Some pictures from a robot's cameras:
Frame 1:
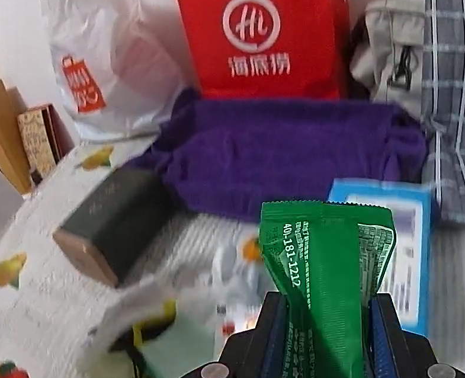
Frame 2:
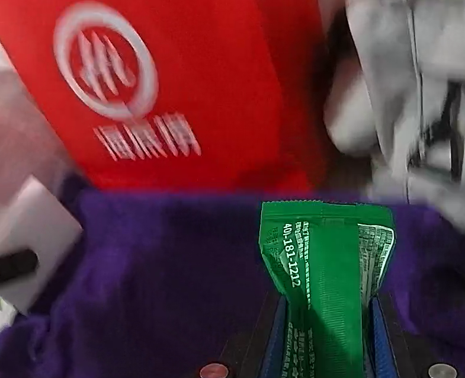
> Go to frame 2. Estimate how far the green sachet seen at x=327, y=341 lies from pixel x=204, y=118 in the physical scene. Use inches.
6.6 inches
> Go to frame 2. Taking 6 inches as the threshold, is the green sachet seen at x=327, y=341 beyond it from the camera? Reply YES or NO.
NO
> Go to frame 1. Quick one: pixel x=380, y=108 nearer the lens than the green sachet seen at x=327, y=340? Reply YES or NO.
NO
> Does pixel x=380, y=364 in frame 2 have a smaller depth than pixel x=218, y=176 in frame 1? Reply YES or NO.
YES
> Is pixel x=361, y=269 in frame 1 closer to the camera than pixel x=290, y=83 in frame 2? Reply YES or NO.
YES
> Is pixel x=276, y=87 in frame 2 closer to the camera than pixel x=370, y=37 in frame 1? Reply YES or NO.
YES
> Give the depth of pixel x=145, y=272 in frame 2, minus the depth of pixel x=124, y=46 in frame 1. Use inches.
-8.5 inches
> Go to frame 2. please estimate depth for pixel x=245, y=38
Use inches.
7.2 inches
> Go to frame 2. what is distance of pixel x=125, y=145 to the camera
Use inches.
10.9 inches
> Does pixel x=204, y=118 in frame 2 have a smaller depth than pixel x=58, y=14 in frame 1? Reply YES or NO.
YES
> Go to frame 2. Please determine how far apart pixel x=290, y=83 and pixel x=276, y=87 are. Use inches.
0.6 inches
